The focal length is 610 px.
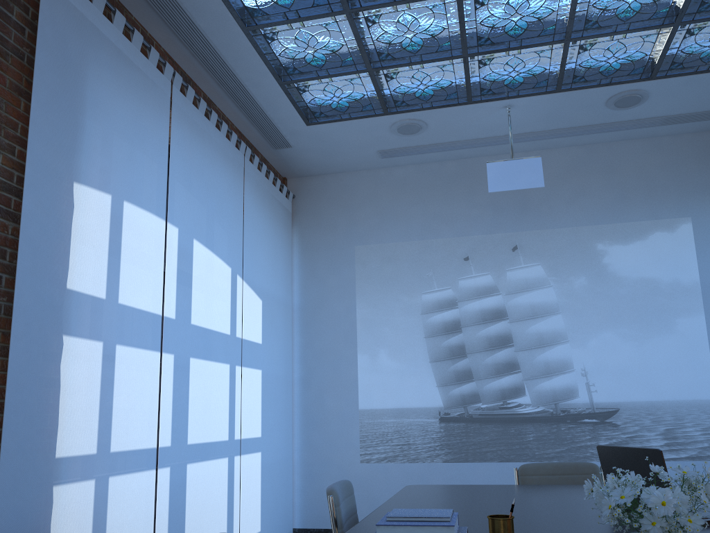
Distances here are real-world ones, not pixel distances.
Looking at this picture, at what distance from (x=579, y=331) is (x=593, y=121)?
6.80 feet

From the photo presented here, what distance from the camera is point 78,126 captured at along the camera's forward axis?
136 inches

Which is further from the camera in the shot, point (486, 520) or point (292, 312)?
point (292, 312)

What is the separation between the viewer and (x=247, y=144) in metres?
6.20

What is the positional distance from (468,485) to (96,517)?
2133 millimetres

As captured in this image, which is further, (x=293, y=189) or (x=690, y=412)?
(x=293, y=189)

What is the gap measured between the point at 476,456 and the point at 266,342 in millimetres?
2399

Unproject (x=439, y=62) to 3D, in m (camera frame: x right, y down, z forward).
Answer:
(0.68, -1.85, 4.96)

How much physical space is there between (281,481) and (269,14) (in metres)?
4.29

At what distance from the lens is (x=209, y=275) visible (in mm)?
4918

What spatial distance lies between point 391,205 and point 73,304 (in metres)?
4.21

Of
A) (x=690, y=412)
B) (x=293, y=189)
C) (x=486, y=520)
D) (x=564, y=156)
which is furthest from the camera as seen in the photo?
(x=293, y=189)

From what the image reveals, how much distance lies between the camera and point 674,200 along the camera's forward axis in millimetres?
6222

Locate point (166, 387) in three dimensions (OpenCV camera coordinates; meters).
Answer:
(-1.28, 0.65, 4.17)

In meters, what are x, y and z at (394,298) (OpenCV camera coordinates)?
(0.43, 0.08, 6.69)

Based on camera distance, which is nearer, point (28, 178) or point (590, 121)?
point (28, 178)

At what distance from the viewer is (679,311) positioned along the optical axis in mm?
6017

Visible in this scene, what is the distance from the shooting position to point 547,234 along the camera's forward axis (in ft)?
21.2

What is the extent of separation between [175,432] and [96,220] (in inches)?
61.7

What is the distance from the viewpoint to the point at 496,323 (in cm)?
639

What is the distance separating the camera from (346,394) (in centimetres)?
661

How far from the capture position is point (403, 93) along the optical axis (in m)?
5.42

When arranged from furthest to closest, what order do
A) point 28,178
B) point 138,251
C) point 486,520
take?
point 138,251, point 28,178, point 486,520
